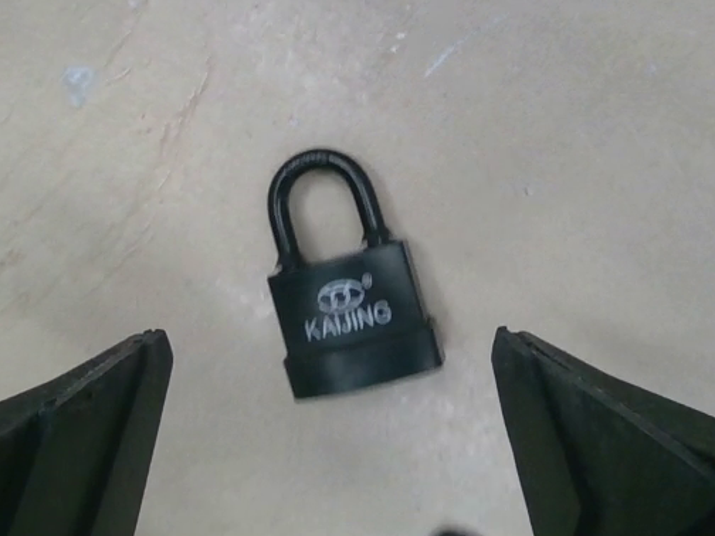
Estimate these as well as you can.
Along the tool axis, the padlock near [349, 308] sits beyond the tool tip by 4.4 cm.
